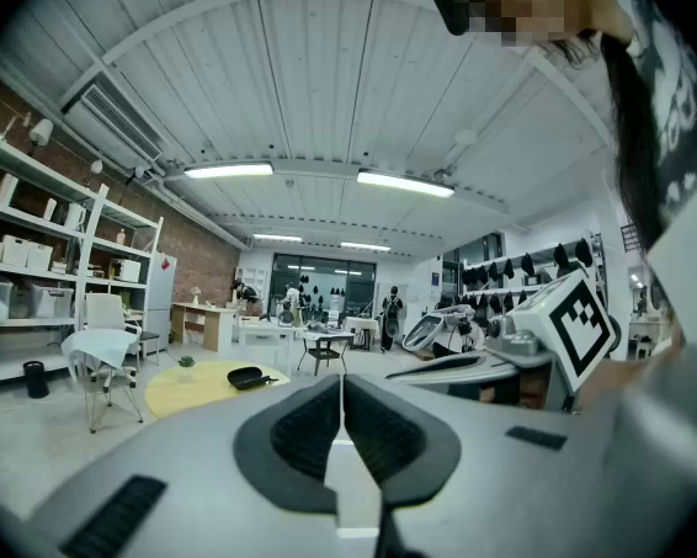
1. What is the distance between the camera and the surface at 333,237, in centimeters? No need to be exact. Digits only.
449
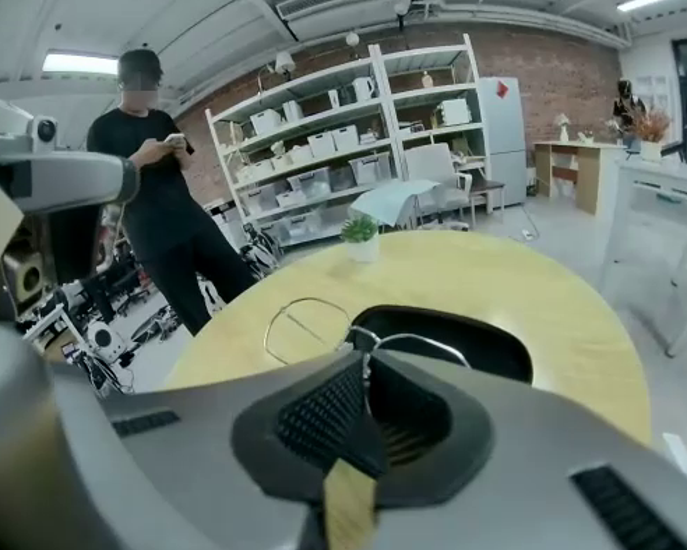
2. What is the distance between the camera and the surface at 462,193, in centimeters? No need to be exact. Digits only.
153
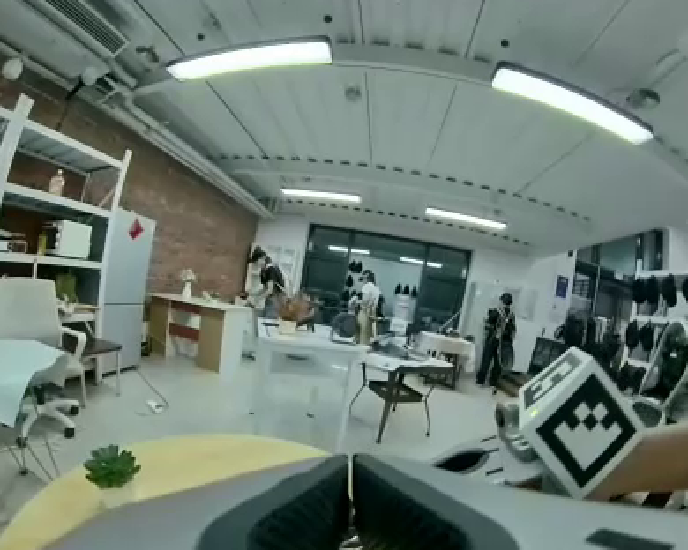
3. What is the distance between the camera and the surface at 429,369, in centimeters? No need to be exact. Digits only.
183
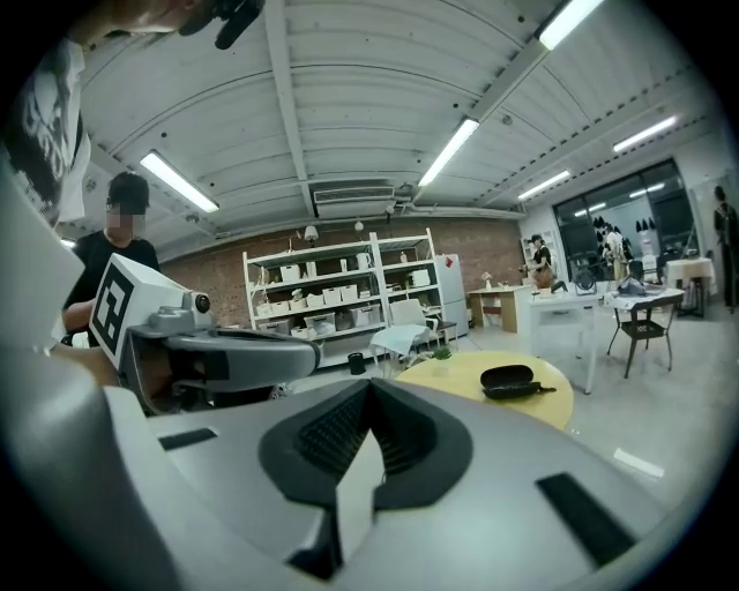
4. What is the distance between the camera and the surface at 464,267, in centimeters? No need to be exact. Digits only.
356
